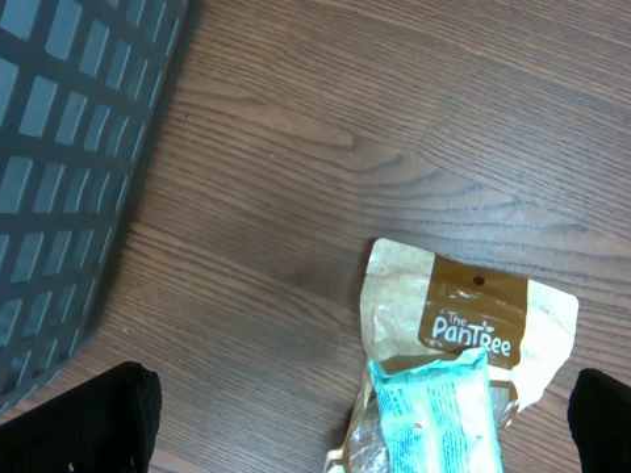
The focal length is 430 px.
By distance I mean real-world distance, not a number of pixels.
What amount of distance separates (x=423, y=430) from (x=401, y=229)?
0.14 meters

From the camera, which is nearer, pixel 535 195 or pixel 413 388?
pixel 413 388

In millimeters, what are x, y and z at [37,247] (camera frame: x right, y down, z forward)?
(-135, 5, 222)

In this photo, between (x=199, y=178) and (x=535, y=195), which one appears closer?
(x=535, y=195)

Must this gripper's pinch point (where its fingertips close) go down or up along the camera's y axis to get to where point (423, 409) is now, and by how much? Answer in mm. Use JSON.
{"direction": "down", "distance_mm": 76}

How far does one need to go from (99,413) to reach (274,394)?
0.869ft

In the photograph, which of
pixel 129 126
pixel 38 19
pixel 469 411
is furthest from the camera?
pixel 129 126

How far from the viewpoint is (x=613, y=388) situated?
7.6 cm

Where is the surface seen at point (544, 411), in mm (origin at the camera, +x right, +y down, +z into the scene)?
(172, 132, 303)

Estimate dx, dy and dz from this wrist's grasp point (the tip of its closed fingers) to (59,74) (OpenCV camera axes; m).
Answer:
(-0.117, -0.103, 0.098)

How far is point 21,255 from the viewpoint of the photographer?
0.695ft

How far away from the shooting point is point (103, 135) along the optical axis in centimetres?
24.6

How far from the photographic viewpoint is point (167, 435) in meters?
0.34

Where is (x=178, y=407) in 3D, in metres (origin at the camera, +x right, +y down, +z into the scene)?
(-0.106, 0.134, 0.343)

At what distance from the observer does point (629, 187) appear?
0.29 metres

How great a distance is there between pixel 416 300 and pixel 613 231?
0.521ft

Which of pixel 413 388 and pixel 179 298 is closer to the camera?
pixel 413 388

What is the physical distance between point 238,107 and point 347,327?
0.611 feet

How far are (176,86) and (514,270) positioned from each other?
29.1 centimetres

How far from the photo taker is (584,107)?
29.3 centimetres

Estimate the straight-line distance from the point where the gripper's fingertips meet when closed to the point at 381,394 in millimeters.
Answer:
202

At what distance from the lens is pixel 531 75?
0.979ft

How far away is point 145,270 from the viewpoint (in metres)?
0.34

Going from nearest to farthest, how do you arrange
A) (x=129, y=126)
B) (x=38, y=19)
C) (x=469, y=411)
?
(x=38, y=19), (x=469, y=411), (x=129, y=126)

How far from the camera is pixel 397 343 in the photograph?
28.3 centimetres

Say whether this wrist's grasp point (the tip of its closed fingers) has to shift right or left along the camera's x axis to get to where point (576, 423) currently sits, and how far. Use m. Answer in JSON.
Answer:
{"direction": "right", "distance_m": 0.048}

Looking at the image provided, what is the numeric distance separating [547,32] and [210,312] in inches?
12.90
